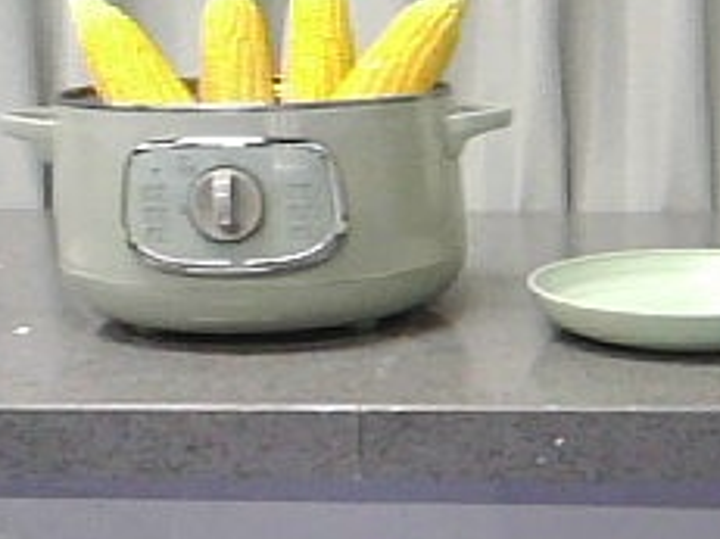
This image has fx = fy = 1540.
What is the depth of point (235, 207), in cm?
83.0
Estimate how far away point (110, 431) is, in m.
0.775
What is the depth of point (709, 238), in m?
1.214
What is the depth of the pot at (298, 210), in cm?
89.5
